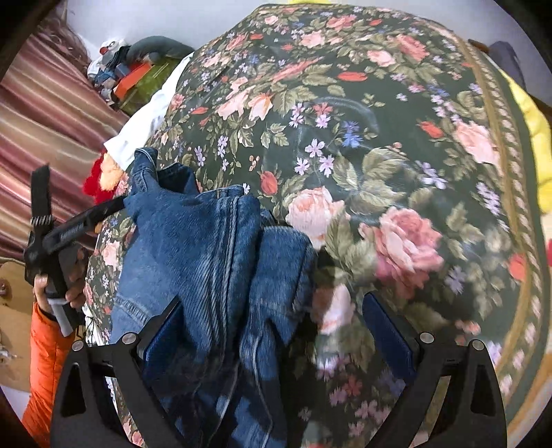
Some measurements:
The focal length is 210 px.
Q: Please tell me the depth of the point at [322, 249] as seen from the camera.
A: 14.6cm
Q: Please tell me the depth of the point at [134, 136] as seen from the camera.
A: 47.1cm
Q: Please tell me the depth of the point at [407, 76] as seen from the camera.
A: 14.6cm
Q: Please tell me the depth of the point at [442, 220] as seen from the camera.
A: 10.4cm
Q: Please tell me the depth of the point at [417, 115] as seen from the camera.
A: 13.0cm
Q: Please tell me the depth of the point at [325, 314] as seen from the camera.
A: 14.1cm
